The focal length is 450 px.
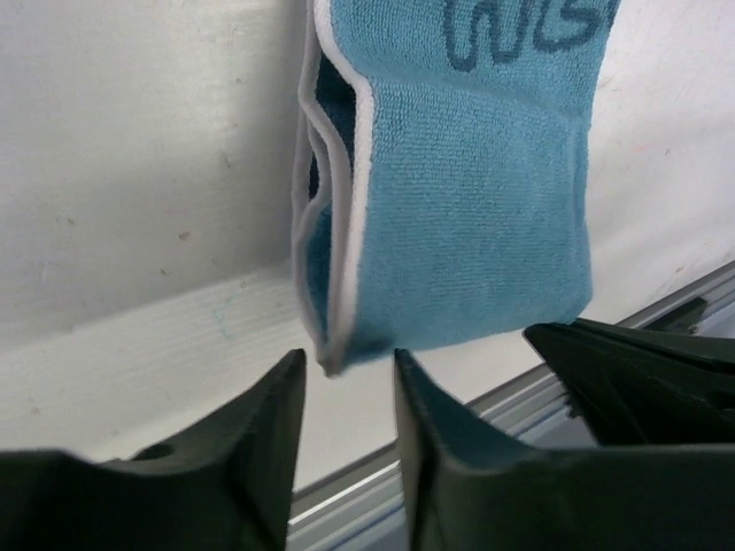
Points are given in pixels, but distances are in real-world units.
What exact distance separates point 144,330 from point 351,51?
11.9 centimetres

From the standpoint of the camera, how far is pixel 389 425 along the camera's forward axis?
283 millimetres

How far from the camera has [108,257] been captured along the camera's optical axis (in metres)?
0.143

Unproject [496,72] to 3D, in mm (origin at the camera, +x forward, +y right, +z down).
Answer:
(157, 43, -73)

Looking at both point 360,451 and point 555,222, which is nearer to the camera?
point 555,222

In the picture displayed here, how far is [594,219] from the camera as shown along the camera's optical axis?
0.926 feet

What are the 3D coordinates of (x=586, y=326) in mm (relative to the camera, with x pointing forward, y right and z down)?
(197, 94, 21)

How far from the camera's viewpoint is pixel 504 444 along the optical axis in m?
0.072

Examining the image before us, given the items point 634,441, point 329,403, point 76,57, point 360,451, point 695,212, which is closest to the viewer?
point 76,57

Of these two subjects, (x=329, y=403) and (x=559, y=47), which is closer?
(x=559, y=47)

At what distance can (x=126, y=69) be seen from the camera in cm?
12.0

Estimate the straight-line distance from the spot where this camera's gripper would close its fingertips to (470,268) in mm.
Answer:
50

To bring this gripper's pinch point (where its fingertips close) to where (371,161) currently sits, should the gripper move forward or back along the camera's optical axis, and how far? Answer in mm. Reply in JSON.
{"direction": "back", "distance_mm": 27}

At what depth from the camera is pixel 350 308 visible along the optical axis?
0.439 feet

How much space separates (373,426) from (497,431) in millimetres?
203

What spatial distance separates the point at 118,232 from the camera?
14.1cm

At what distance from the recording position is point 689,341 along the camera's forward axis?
0.581 ft

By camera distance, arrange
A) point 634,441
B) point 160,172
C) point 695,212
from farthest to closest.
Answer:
1. point 695,212
2. point 634,441
3. point 160,172

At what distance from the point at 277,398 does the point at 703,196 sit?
0.384m

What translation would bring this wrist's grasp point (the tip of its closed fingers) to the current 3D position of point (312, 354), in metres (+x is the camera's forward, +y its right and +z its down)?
(0.066, -0.021, 0.011)

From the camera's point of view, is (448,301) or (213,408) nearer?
(448,301)

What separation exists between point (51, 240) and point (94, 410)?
0.072 metres

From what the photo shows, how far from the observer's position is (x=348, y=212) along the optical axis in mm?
126

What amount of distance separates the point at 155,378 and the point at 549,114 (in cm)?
18.0

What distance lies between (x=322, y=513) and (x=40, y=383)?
7.78 inches

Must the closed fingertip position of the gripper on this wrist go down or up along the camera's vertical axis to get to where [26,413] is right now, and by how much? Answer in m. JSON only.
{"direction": "down", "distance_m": 0.023}

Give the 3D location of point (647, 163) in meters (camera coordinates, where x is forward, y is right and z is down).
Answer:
(0.280, 0.172, -0.073)
